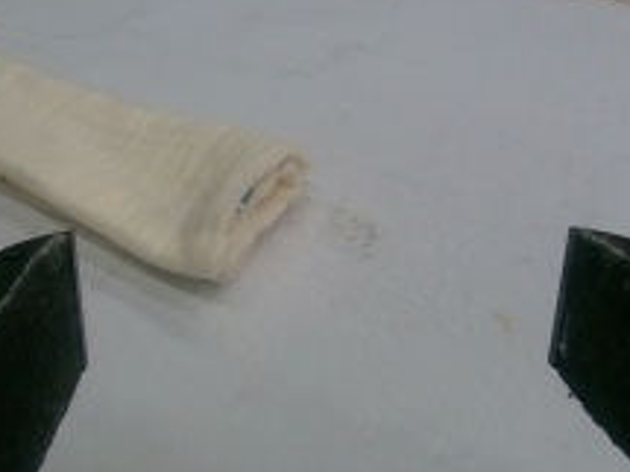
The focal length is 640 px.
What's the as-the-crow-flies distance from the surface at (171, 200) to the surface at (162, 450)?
Around 0.094 meters.
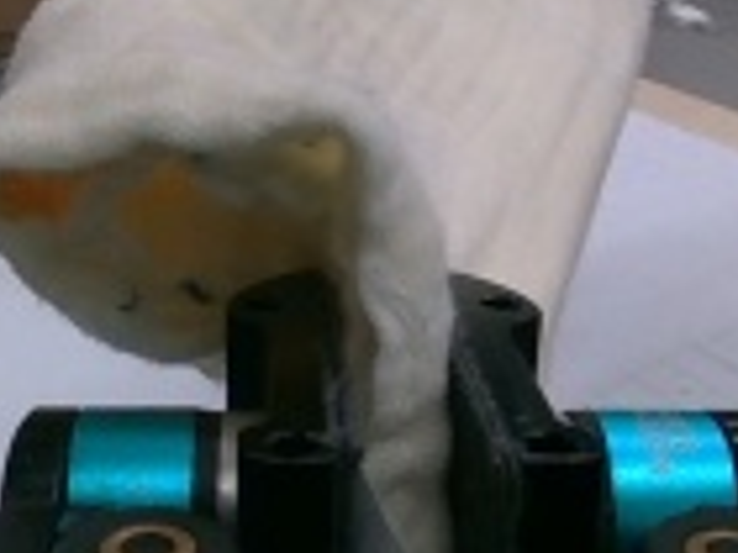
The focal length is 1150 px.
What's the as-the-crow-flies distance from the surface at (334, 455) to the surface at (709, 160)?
Around 0.586 meters.
